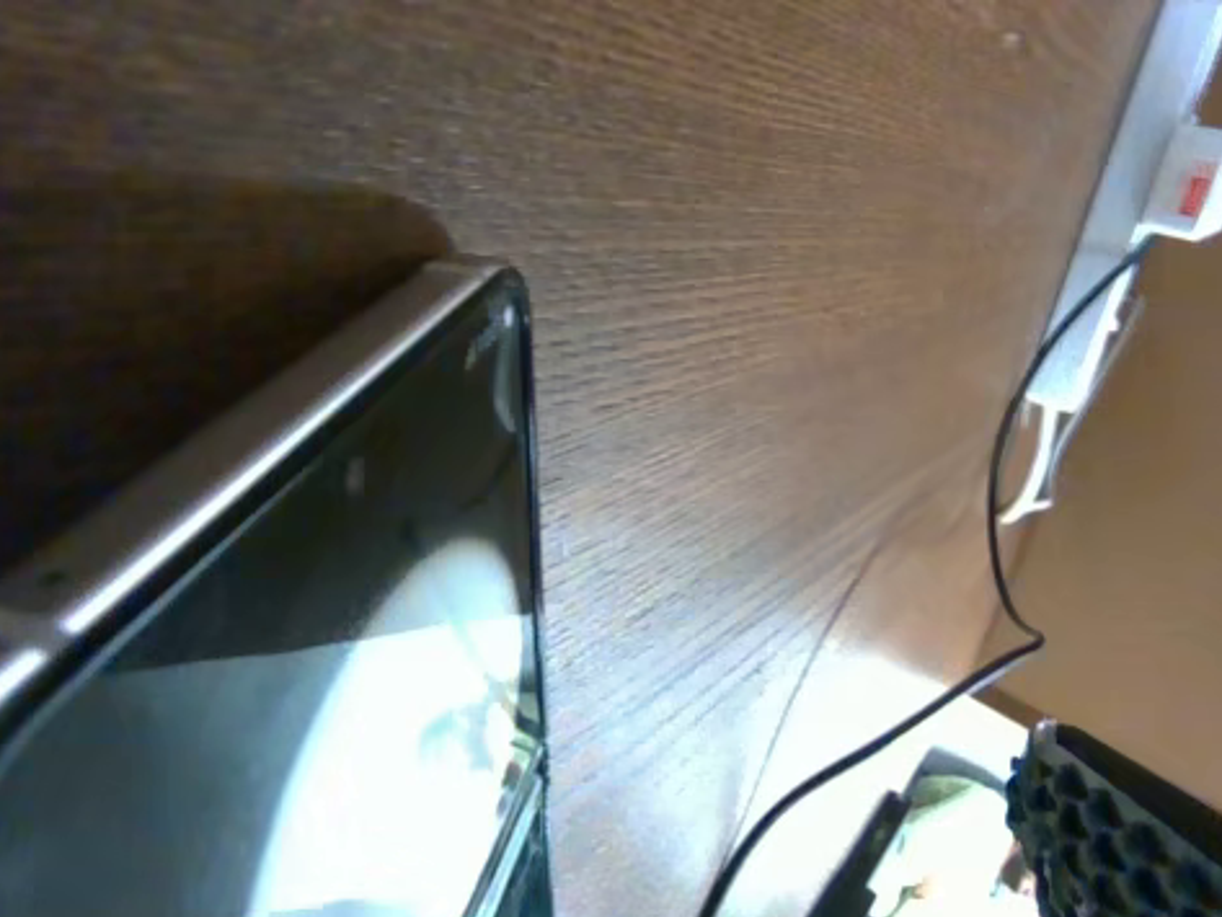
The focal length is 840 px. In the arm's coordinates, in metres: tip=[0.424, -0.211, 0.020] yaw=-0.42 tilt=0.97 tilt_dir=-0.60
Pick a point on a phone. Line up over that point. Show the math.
Phone: pixel (135, 802)
Where the gripper would land: (455, 623)
Offset right in the image ≈ -0.043 m
Offset up in the image ≈ 0.035 m (measured parallel to the ground, though from here the point appears below the landing spot)
Image right, in the arm's axes = (cos(yaw), sin(yaw)) = (cos(-0.42), sin(-0.42)) = (0.913, -0.408)
Image up, in the arm's axes = (-sin(yaw), cos(yaw)) = (0.408, 0.913)
Move = offset right · image right + offset up · image up = -0.043 · (0.913, -0.408) + 0.035 · (0.408, 0.913) = (-0.025, 0.049) m
Target = tip + move = (0.424, -0.211) + (-0.025, 0.049) = (0.399, -0.162) m
Distance to move = √((-0.025)² + 0.049²) = 0.055 m
Lined up before moving (within 0.02 m)? 0.055 ≥ 0.02, so no
